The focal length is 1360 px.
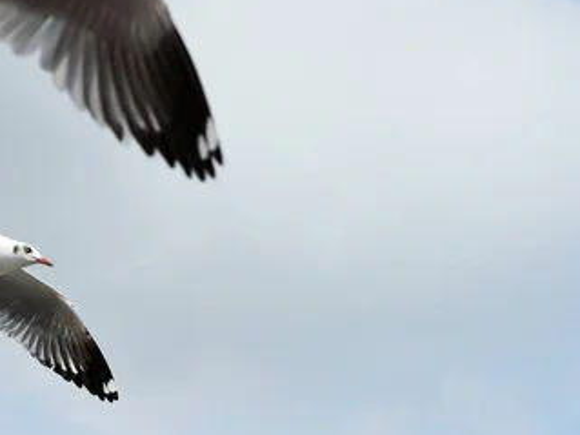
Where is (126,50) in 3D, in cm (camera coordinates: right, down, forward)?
(-44, -45, 366)

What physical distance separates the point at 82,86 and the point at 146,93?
173 millimetres

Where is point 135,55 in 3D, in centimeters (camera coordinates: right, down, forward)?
(-42, -44, 366)

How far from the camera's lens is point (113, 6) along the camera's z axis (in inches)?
144

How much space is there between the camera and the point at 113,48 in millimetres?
3660

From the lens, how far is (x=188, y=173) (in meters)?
3.59

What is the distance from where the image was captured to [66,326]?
813 cm

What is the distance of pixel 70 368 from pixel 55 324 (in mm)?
292

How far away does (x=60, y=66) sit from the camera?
144 inches

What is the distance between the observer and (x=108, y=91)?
363 cm

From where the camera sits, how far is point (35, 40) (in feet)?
12.1

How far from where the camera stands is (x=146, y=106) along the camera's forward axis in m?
3.64

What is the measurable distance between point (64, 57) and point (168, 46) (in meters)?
0.29

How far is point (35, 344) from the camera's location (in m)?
8.12

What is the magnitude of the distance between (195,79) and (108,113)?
25 cm

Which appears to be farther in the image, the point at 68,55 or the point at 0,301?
the point at 0,301

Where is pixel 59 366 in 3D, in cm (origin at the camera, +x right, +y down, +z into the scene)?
(-140, 90, 820)

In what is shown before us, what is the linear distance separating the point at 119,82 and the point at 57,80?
6.6 inches

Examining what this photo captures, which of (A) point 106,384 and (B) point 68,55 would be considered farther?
(A) point 106,384

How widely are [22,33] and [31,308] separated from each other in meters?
4.58
